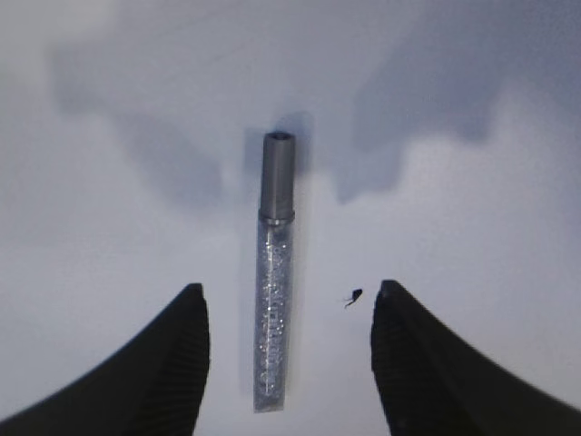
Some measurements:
- How far is the fingertip position from the silver glitter colored glue stick?
- Around 5.4 cm, I'd say.
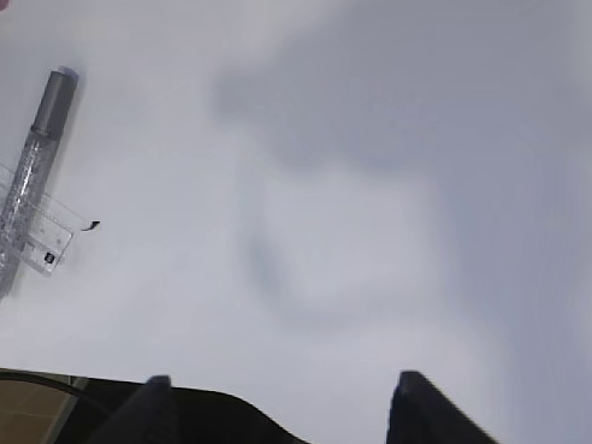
- How far is the fingertip position from the glue pen seen at (24, 181)?
- Around 24.2 cm, I'd say.
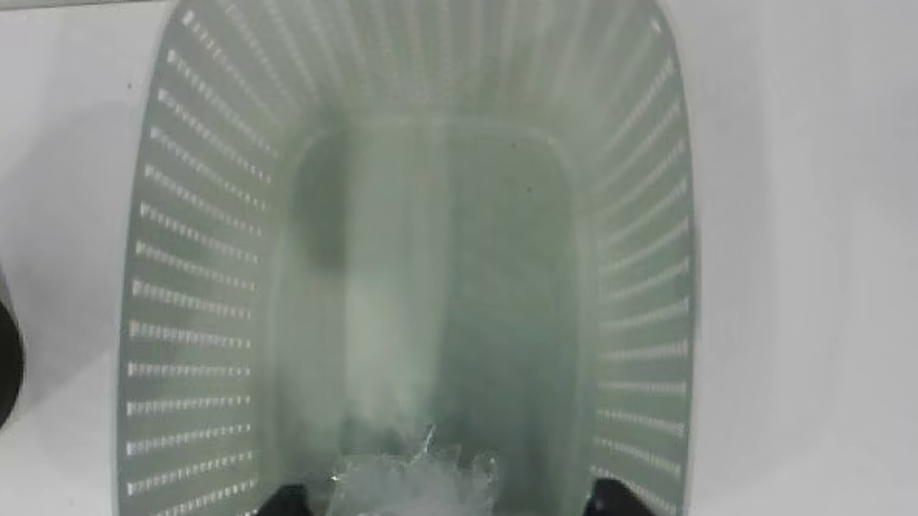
- How far is the fingertip position from the basket seen at (202, 358)?
- Around 16.2 cm, I'd say.
